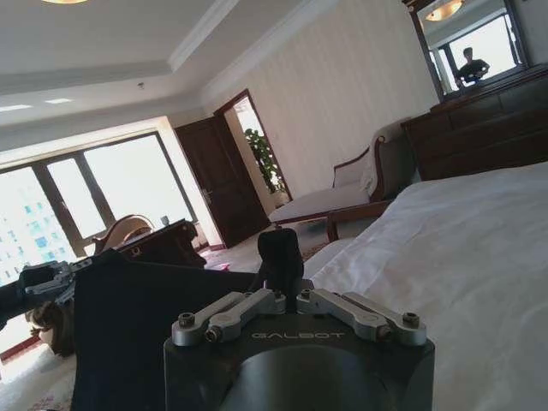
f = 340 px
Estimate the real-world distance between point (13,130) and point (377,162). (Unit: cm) Approximately 401.3 centimetres.
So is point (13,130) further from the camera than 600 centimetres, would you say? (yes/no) No.
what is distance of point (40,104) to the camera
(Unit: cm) Approximately 346.8 centimetres.
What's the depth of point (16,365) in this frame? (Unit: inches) Approximately 144.8 inches.
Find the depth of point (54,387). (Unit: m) Approximately 2.671 metres.
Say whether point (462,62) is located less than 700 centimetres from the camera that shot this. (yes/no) Yes.
